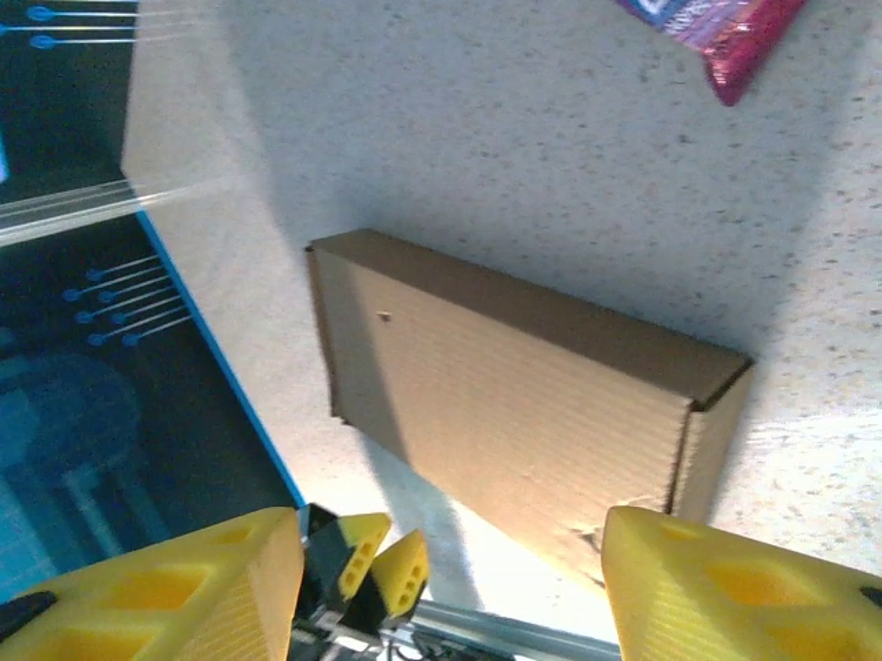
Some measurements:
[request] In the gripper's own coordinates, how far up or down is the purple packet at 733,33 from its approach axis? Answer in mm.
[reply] The TCP, moving up or down in the tool frame to center on the purple packet at 733,33, needs to go 84 millimeters up.
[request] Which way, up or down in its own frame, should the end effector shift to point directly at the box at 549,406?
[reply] In the tool frame, pointing straight at the box at 549,406 requires the gripper to move down.
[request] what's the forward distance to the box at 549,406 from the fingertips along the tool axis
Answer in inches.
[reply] That'd be 6.3 inches.
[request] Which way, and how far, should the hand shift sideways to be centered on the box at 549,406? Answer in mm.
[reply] Approximately 51 millimeters to the right.
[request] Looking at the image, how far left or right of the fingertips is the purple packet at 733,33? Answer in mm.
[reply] Roughly 94 millimeters to the right for the purple packet at 733,33.
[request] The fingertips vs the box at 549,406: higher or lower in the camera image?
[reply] The fingertips are lower in the camera image.
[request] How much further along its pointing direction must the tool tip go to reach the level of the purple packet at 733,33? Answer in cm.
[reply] 13.5 centimeters.
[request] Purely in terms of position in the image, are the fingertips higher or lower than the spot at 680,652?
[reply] In the image, the fingertips appear higher than the spot at 680,652.
